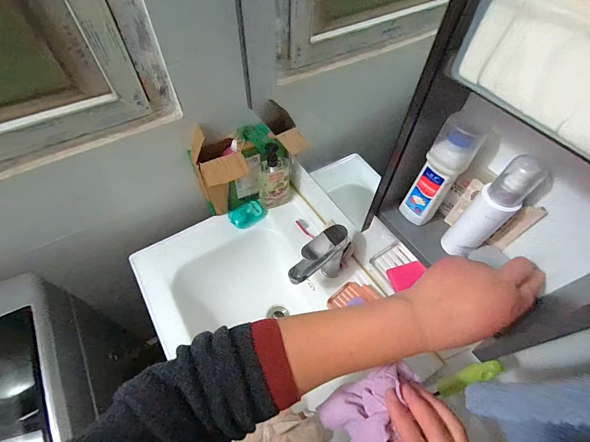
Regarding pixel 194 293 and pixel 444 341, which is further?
pixel 194 293

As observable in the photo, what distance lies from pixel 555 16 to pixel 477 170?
0.660 feet

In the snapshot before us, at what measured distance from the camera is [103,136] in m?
0.604

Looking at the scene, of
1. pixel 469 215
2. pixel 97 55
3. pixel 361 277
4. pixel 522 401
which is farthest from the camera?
pixel 361 277

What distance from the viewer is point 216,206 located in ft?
2.555

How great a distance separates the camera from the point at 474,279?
285mm

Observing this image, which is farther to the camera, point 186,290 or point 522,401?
point 186,290

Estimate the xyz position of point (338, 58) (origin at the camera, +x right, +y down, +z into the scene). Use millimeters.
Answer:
(108, -405, 742)

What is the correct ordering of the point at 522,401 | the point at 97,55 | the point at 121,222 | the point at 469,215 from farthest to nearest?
the point at 121,222 → the point at 97,55 → the point at 469,215 → the point at 522,401

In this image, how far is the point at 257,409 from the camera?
25.4 cm

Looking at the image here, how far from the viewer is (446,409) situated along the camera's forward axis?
30.6 centimetres

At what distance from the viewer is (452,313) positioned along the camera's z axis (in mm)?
270

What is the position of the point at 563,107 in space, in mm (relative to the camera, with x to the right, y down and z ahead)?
(158, -66, 175)

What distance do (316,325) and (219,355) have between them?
9.0 centimetres

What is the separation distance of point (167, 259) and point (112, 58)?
0.437 meters

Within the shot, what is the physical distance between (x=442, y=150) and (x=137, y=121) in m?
0.594

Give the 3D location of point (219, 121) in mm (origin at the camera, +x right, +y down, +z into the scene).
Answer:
(-177, -233, 701)

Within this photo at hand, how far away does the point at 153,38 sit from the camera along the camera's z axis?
0.510 metres

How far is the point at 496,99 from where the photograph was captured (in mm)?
205

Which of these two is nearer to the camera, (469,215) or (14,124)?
(469,215)

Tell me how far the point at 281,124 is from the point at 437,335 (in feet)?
1.987

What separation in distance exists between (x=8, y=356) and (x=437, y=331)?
0.896m

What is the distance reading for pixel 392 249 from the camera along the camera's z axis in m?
0.535
